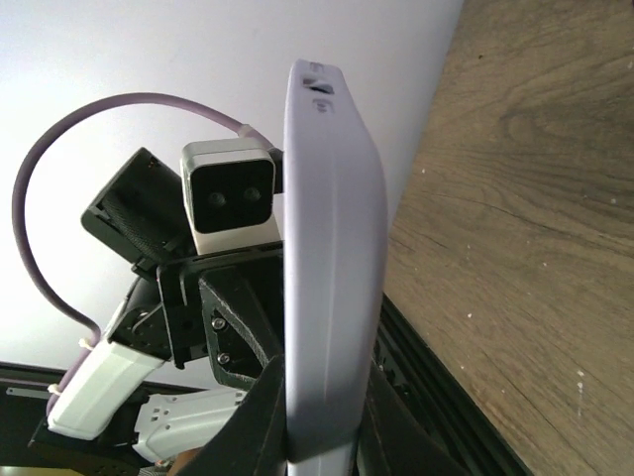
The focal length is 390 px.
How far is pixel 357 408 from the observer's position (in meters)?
0.071

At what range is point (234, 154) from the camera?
0.622ft

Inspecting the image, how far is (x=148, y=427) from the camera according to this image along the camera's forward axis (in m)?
0.440

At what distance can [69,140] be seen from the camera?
0.613 meters

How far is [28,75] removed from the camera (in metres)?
0.577

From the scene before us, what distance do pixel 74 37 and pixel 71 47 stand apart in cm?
1.5

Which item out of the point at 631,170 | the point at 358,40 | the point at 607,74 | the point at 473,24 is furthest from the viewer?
the point at 358,40

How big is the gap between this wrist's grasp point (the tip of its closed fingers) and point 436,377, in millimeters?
405

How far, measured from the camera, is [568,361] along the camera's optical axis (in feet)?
0.956

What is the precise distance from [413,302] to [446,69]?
1.193 ft

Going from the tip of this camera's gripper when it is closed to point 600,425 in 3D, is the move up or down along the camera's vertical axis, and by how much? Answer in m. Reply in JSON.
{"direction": "down", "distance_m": 0.093}

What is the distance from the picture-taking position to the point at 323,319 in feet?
0.199

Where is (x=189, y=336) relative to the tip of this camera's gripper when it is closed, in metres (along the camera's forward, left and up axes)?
(0.126, 0.073, -0.022)

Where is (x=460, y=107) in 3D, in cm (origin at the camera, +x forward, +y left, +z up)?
(53.2, -20.1, 18.0)

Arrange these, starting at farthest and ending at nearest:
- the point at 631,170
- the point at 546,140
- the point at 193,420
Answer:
the point at 193,420, the point at 546,140, the point at 631,170

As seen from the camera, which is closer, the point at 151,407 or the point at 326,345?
the point at 326,345

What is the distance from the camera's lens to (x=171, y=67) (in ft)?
2.000

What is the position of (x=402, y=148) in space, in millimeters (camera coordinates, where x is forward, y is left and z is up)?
(706, -160, 164)

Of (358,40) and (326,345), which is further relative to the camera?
(358,40)

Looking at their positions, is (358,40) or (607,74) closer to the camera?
(607,74)

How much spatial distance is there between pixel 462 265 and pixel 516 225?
0.290 feet

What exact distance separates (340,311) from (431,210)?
51.4cm

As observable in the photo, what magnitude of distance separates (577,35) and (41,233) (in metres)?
0.787

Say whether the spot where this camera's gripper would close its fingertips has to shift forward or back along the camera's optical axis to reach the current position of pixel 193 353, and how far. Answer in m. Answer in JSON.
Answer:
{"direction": "forward", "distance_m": 0.128}

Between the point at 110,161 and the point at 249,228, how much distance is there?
1.719 feet

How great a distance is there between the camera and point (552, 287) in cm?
32.0

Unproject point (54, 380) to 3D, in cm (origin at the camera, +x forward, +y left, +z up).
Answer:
(71.7, 48.8, -26.7)
